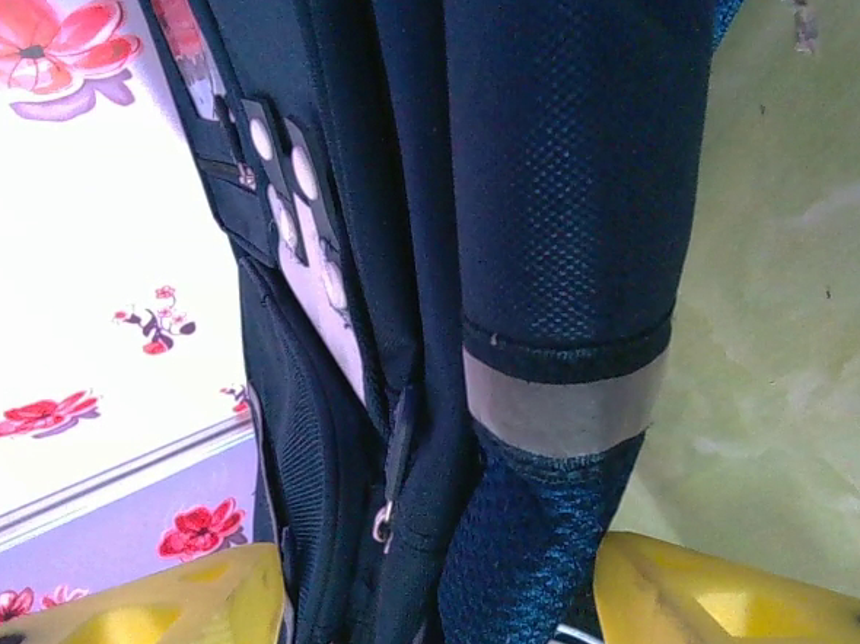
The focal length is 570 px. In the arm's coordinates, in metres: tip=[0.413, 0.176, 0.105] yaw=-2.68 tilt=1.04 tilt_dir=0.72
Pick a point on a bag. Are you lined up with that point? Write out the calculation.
Bag: pixel (534, 223)
Where the gripper would land if lowered straight down: (465, 547)
Error right in the image ≈ -0.001 m
Error up in the image ≈ 0.055 m
Image right, in the arm's axes = (cos(yaw), sin(yaw)) = (cos(-2.68), sin(-2.68)) = (-0.895, -0.445)
Image up, in the arm's axes = (-sin(yaw), cos(yaw)) = (0.445, -0.895)
Move = error right × image right + error up × image up = -0.001 × (-0.895, -0.445) + 0.055 × (0.445, -0.895) = (0.025, -0.049) m
Goal = tip + move = (0.413, 0.176) + (0.025, -0.049) = (0.438, 0.127) m
Length of the move = √(0.025² + (-0.049)²) = 0.055 m
Lined up (within 0.02 m)? 0.055 ≥ 0.02, so no
